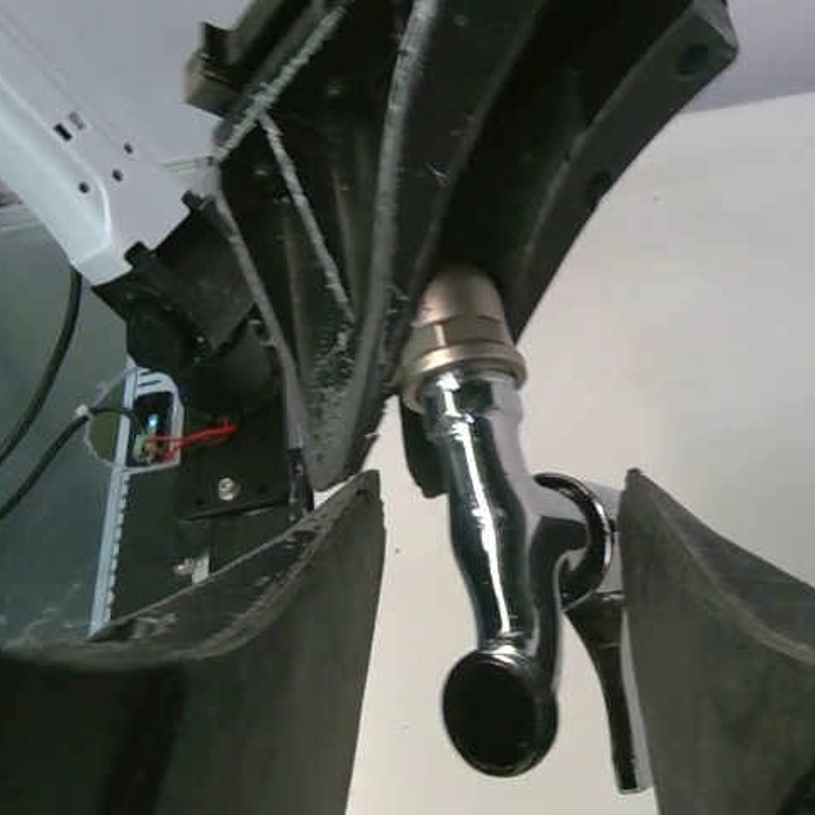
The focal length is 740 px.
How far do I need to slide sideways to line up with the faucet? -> right: 0.5 cm
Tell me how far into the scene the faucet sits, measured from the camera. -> 12.7 cm
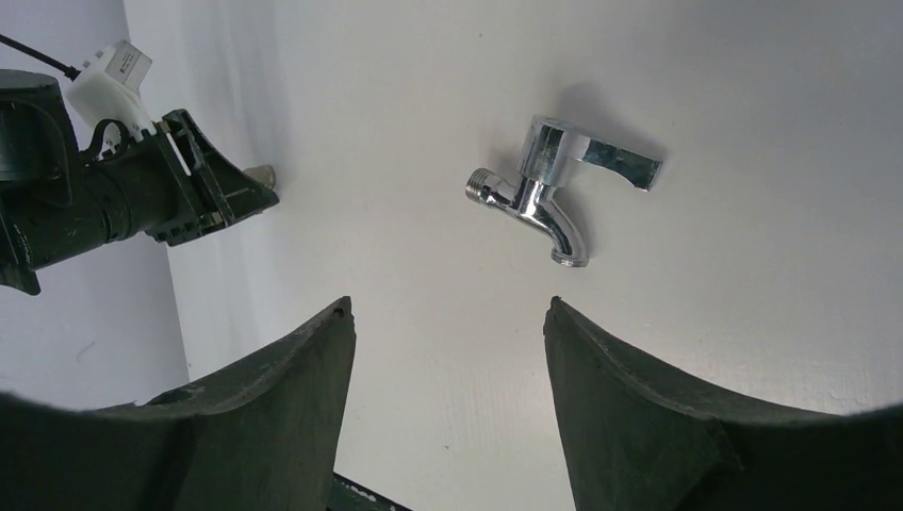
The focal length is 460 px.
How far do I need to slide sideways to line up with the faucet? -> right: 5.2 cm
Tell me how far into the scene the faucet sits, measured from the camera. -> 22.1 cm
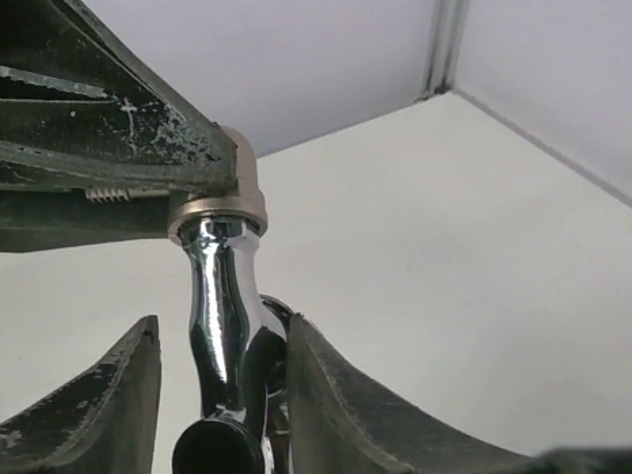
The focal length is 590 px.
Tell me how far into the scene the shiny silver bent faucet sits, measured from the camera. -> 12.1 cm
